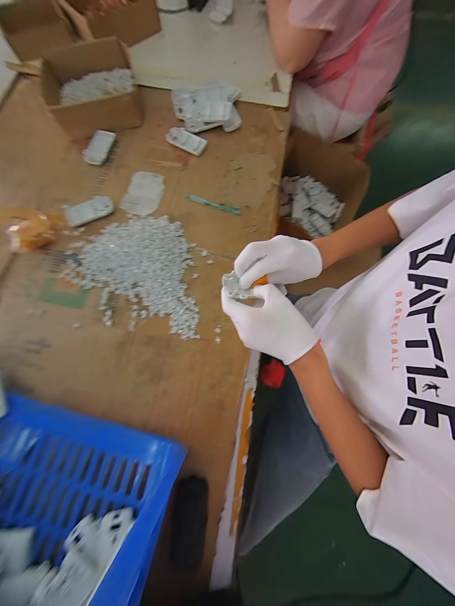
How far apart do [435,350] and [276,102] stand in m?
0.664

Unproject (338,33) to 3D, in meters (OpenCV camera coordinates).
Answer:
(0.263, -0.638, 0.489)

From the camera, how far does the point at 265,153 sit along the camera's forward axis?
51.3cm

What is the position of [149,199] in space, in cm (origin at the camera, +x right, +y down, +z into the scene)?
(-17.9, -23.9, 47.5)

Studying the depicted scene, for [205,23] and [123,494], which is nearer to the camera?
[123,494]

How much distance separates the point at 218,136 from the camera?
51.8 cm

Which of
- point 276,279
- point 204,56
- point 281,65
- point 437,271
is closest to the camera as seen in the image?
point 437,271

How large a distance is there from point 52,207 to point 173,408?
1.671ft

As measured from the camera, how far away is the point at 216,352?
0.401 meters

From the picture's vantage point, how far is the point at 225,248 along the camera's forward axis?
0.450 meters

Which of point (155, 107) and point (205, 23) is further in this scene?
point (205, 23)

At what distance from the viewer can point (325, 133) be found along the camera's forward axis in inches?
26.72

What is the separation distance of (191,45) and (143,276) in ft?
2.418

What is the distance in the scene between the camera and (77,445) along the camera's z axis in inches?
13.10

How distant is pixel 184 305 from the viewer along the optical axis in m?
0.418

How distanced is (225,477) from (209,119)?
0.752 metres

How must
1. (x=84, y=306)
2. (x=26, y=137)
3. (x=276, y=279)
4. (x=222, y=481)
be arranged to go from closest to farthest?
1. (x=276, y=279)
2. (x=222, y=481)
3. (x=84, y=306)
4. (x=26, y=137)

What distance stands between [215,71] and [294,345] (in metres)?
0.844

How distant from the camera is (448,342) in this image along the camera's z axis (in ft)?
0.587

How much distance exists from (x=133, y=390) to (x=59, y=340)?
0.178m

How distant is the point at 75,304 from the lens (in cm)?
41.3

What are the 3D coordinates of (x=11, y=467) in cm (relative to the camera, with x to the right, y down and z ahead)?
(-34.0, 25.9, 32.6)

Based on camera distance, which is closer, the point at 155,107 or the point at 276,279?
the point at 276,279
